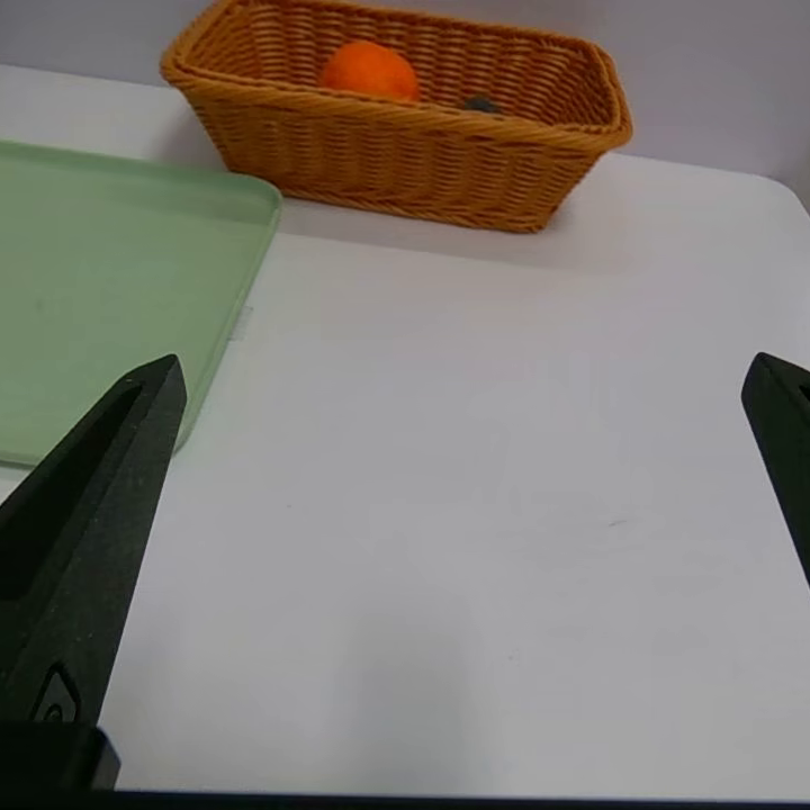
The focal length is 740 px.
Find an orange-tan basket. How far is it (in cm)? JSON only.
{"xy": [440, 161], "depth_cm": 45.9}
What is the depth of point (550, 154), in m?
0.437
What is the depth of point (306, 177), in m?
0.491
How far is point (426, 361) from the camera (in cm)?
39.6
